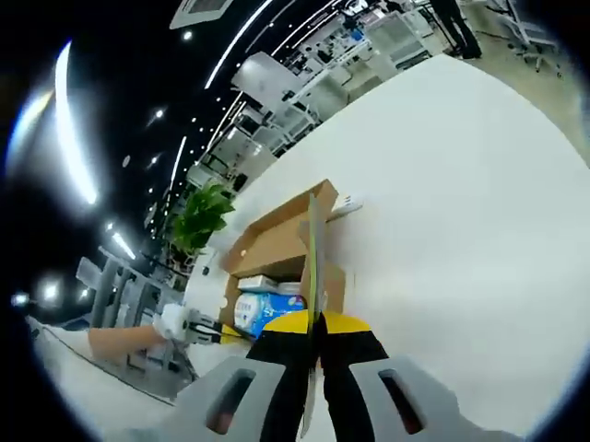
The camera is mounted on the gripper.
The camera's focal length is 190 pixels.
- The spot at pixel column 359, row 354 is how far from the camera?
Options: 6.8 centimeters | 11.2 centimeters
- 6.8 centimeters
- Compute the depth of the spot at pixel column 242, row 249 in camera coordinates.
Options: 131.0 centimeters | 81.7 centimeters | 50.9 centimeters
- 50.9 centimeters
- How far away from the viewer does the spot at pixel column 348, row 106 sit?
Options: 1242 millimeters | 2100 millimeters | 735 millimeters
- 735 millimeters
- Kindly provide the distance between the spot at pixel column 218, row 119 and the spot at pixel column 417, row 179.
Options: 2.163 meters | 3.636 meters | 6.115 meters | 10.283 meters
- 6.115 meters
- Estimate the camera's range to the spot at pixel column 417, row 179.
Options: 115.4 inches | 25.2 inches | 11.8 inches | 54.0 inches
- 11.8 inches
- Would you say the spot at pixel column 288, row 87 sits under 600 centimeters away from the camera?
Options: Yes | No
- Yes
